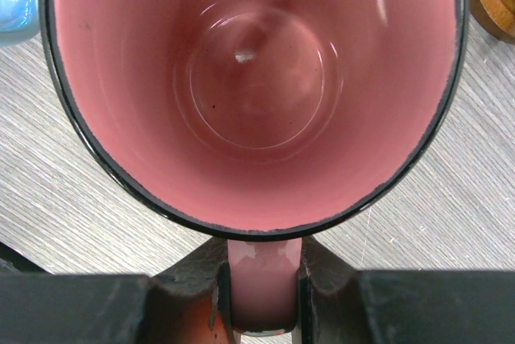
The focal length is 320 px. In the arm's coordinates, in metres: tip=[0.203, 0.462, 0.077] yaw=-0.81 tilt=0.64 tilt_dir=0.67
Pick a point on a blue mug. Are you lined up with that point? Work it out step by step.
Blue mug: at (14, 27)
Where the gripper would land if lowered straight down: (261, 187)
Offset right in the picture ≈ -0.102 m
Offset up in the picture ≈ 0.083 m
Picture right, in the arm's axes = (cos(yaw), sin(yaw)) = (cos(-0.81), sin(-0.81)) = (0.689, -0.724)
Picture up, in the arm's axes = (-sin(yaw), cos(yaw)) = (0.724, 0.689)
Move = offset right * picture right + offset up * picture up = -0.102 * (0.689, -0.724) + 0.083 * (0.724, 0.689) = (-0.010, 0.131) m
Target = tip + move = (0.203, 0.462) + (-0.010, 0.131) = (0.193, 0.593) m
Length of the move = sqrt((-0.010)^2 + 0.131^2) = 0.131 m
Lined up (within 0.02 m)? 0.131 >= 0.02, so no
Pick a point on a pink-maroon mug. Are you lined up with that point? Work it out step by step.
Pink-maroon mug: at (257, 107)
Where the gripper would land if lowered straight down: (261, 187)
Offset right in the picture ≈ -0.002 m
Offset up in the picture ≈ 0.050 m
Picture right, in the arm's axes = (cos(yaw), sin(yaw)) = (cos(-0.81), sin(-0.81)) = (0.689, -0.724)
Picture up, in the arm's axes = (-sin(yaw), cos(yaw)) = (0.724, 0.689)
Move = offset right * picture right + offset up * picture up = -0.002 * (0.689, -0.724) + 0.050 * (0.724, 0.689) = (0.035, 0.036) m
Target = tip + move = (0.203, 0.462) + (0.035, 0.036) = (0.238, 0.498) m
Length of the move = sqrt(0.035^2 + 0.036^2) = 0.050 m
Lined up (within 0.02 m)? 0.050 >= 0.02, so no
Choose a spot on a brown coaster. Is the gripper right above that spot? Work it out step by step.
Brown coaster: at (505, 16)
Where the gripper would land if lowered straight down: (261, 187)
Offset right in the picture ≈ 0.137 m
Offset up in the picture ≈ 0.100 m
Picture right, in the arm's axes = (cos(yaw), sin(yaw)) = (cos(-0.81), sin(-0.81)) = (0.689, -0.724)
Picture up, in the arm's axes = (-sin(yaw), cos(yaw)) = (0.724, 0.689)
Move = offset right * picture right + offset up * picture up = 0.137 * (0.689, -0.724) + 0.100 * (0.724, 0.689) = (0.167, -0.030) m
Target = tip + move = (0.203, 0.462) + (0.167, -0.030) = (0.370, 0.432) m
Length of the move = sqrt(0.167^2 + (-0.030)^2) = 0.170 m
Lined up (within 0.02 m)? 0.170 >= 0.02, so no
